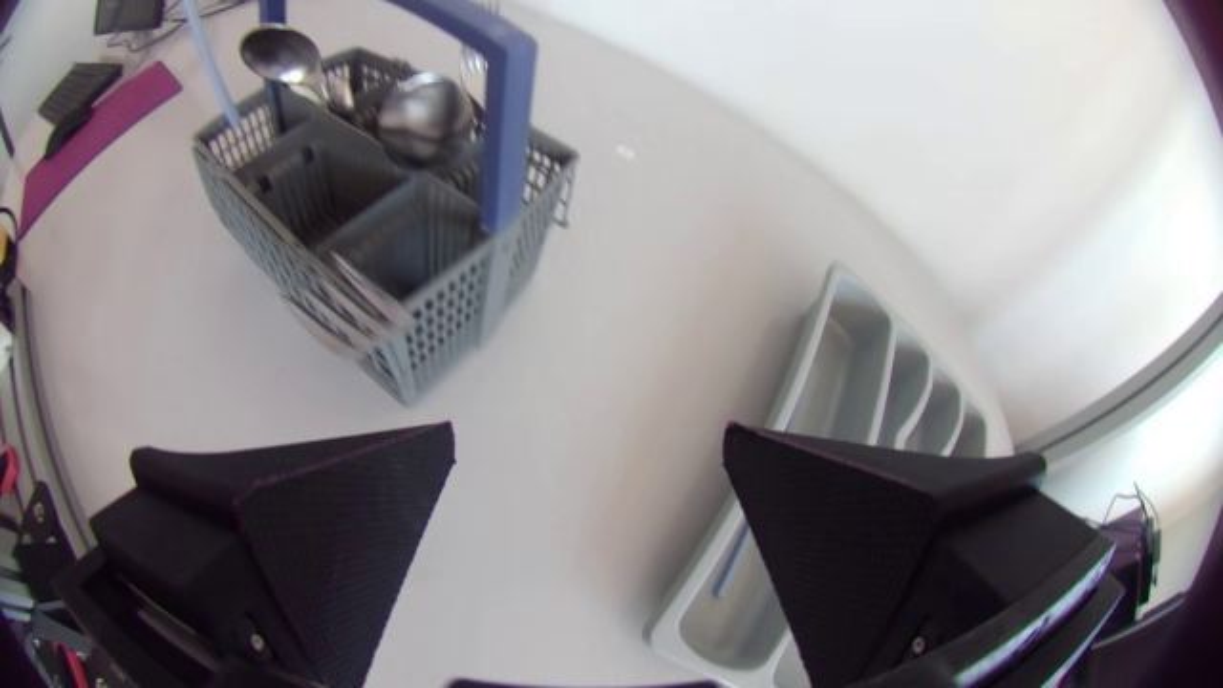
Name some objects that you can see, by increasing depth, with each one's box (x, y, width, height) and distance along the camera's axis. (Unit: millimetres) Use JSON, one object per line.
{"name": "metal spoon", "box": [378, 73, 96, 93], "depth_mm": 156}
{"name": "metal ladle", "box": [239, 25, 115, 92], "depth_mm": 169}
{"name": "metal spoon", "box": [327, 73, 28, 44], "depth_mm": 204}
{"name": "gray cutlery basket", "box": [193, 50, 384, 355], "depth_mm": 242}
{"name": "gray cutlery tray", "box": [646, 266, 342, 422], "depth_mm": 347}

